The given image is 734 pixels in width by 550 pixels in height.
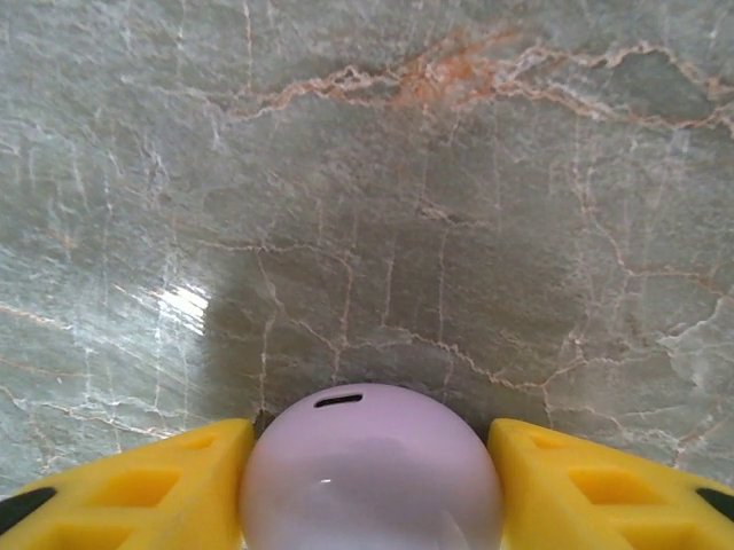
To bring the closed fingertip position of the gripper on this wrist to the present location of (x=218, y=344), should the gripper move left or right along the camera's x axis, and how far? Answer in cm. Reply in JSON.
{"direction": "left", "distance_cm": 3.1}

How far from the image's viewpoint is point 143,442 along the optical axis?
99 millimetres

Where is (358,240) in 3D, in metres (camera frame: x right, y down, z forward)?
(-0.002, -0.006, 0.080)

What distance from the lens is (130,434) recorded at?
98 mm

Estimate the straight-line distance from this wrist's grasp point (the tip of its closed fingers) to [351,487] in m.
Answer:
0.021

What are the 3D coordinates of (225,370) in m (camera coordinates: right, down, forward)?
(-0.030, 0.020, 0.091)

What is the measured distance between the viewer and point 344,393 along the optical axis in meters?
0.085

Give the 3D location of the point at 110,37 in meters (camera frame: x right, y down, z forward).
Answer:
(-0.042, -0.038, 0.071)

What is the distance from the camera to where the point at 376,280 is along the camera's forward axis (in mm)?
82

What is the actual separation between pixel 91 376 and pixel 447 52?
9.4 cm

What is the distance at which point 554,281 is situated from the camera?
0.080 meters

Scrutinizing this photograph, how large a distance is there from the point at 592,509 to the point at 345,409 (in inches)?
1.58

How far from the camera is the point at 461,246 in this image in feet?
0.259

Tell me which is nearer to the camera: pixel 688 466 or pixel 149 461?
pixel 149 461

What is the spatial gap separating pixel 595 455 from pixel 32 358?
11.1 cm

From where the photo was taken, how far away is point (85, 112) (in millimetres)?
76

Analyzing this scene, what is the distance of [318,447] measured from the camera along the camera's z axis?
7.5 cm

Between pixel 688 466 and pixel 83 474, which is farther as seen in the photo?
pixel 688 466

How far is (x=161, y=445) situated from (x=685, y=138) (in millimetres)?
100

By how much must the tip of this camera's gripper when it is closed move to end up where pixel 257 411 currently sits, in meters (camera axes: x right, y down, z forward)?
(-0.024, -0.006, 0.001)

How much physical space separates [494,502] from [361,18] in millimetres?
83

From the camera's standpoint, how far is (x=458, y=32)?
68mm
